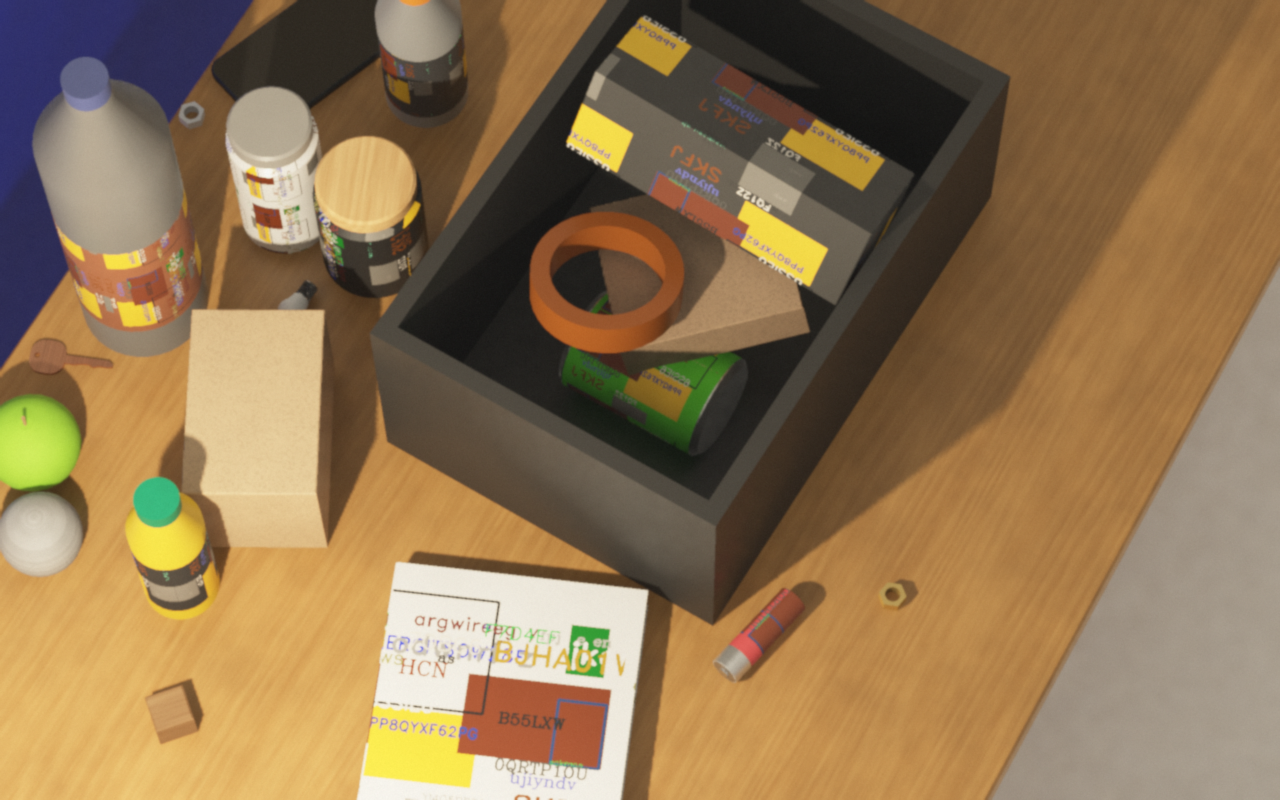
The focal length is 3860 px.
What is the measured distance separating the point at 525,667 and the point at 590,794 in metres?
0.10

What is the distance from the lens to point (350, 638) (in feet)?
8.46

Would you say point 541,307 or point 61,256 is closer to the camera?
point 541,307

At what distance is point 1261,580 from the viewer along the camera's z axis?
3.27 meters

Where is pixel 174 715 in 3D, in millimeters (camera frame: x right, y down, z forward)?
(-305, 207, 2529)

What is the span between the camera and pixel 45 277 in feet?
10.67

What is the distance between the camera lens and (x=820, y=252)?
251.1cm

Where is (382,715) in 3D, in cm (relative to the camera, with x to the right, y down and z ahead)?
(-16.9, 20.7, 252.8)

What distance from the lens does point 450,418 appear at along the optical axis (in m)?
2.53

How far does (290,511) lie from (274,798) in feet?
0.62

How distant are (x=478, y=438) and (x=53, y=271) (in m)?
0.84

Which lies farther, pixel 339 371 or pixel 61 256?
pixel 61 256

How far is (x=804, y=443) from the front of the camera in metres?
2.55

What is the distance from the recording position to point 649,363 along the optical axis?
2570 mm

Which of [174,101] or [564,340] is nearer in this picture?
[564,340]

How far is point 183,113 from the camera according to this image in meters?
2.74

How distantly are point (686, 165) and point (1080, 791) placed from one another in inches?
35.05
